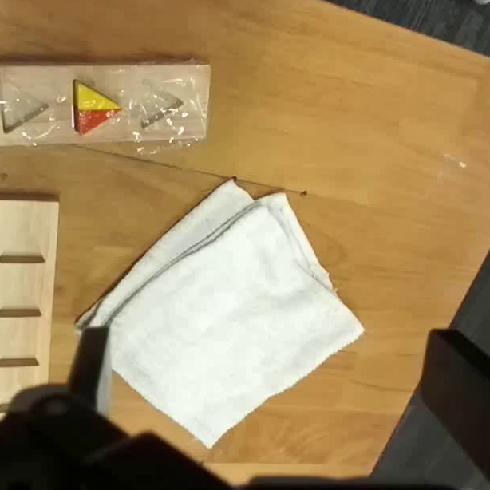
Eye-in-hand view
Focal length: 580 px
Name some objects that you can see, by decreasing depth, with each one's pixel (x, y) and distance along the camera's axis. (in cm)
1. white cloth: [234, 306], 53.6 cm
2. red triangle piece: [86, 120], 40.2 cm
3. yellow triangle piece: [87, 98], 39.1 cm

